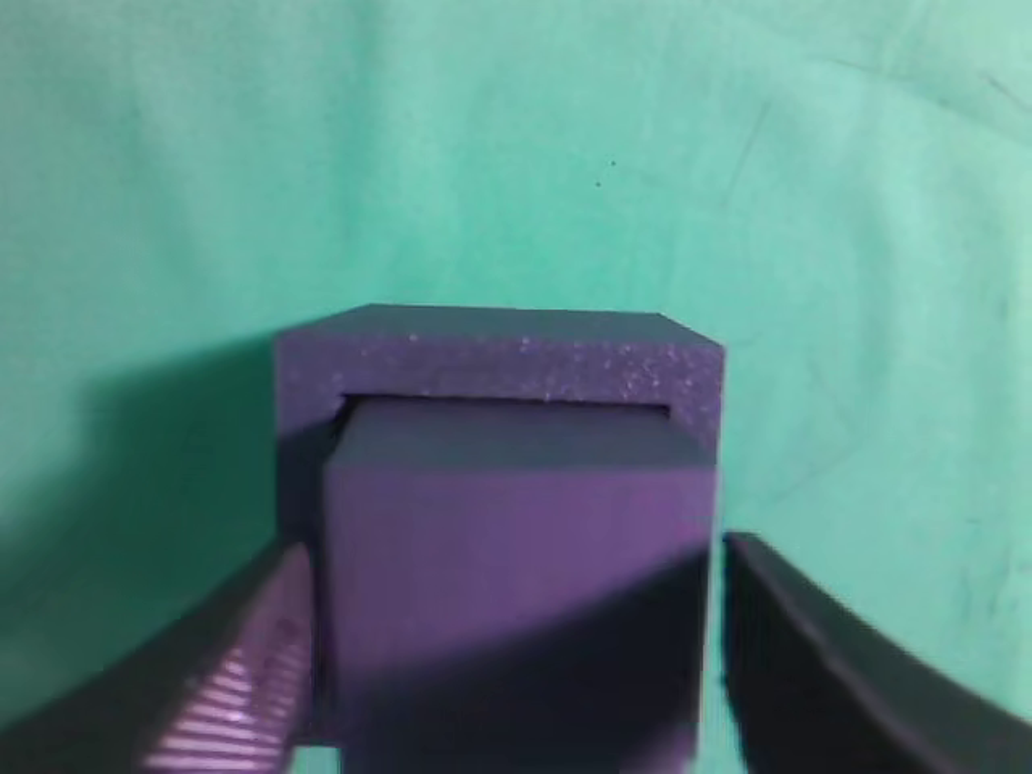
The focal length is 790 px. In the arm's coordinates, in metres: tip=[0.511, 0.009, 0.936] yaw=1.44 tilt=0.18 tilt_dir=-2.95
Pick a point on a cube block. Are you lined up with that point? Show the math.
Cube block: at (516, 534)
Where the gripper would land: (512, 523)
Offset right in the image ≈ 0.002 m
Offset up in the image ≈ 0.006 m
Image right, in the arm's axes = (cos(yaw), sin(yaw)) = (cos(1.44), sin(1.44)) = (0.130, 0.991)
Image up, in the arm's axes = (-sin(yaw), cos(yaw)) = (-0.991, 0.130)
Move = offset right · image right + offset up · image up = 0.002 · (0.130, 0.991) + 0.006 · (-0.991, 0.130) = (-0.006, 0.003) m
New position = tip + move = (0.511, 0.009) + (-0.006, 0.003) = (0.505, 0.012) m
Distance to move = √((-0.006)² + 0.003²) = 0.007 m
Lined up (within 0.02 m)? 0.007 < 0.02, so yes
